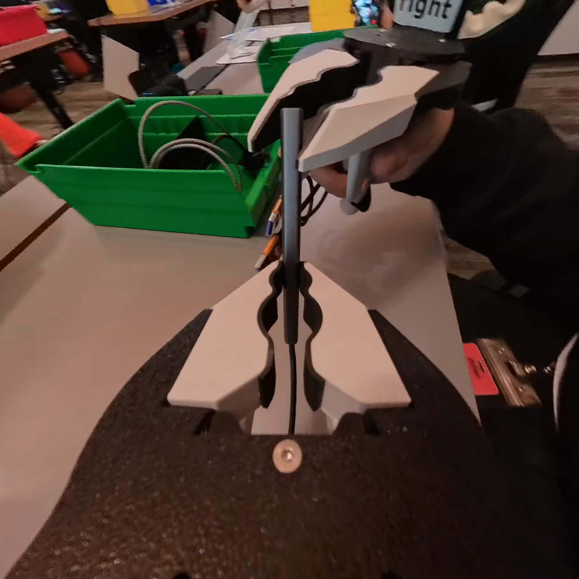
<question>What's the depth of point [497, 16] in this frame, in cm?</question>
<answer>58.7 cm</answer>
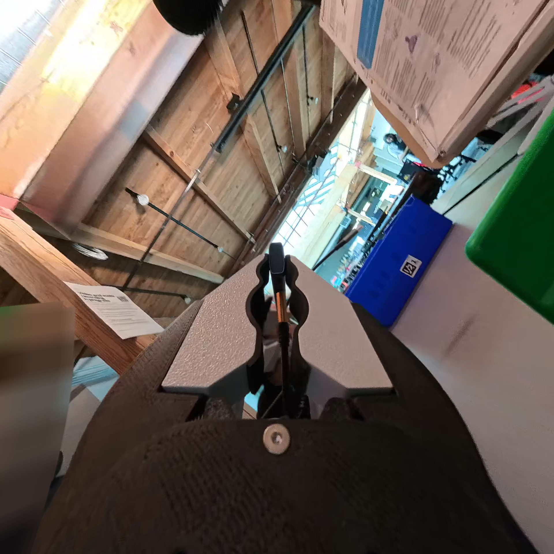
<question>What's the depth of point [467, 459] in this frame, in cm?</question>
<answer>5.0 cm</answer>
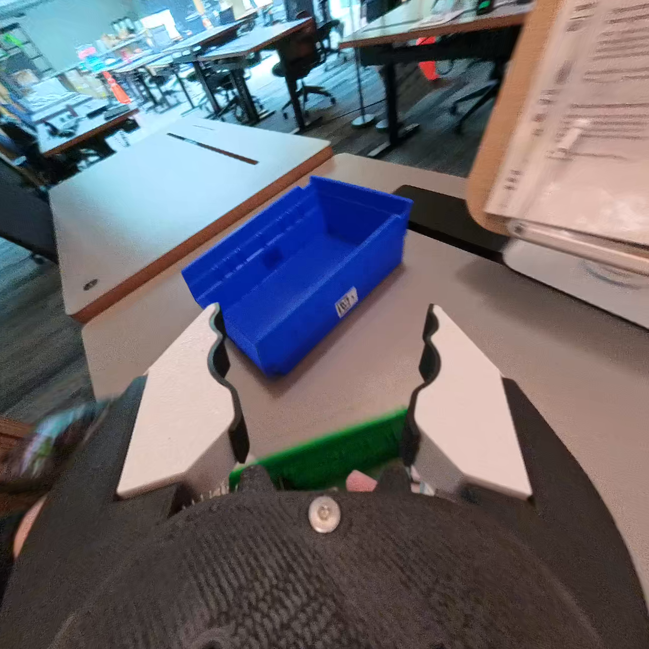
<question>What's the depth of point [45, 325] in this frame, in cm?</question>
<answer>200.6 cm</answer>
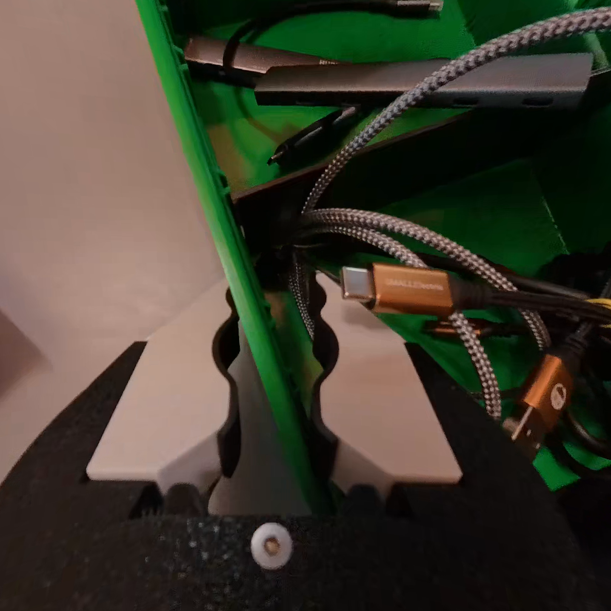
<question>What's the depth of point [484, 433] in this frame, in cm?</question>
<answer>7.5 cm</answer>
